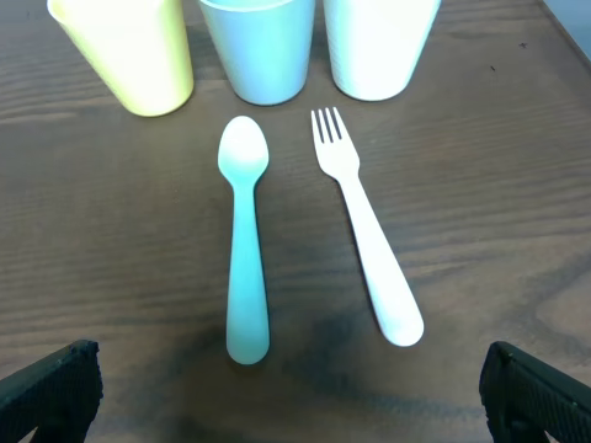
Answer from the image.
Which direction, left or right, would a camera pan that heads toward the yellow cup? Answer in JSON. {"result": "left"}
Which side of the yellow cup do I put my fingers on to slide it closer to the gripper, right or left, in the camera view? Answer in JSON. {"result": "left"}
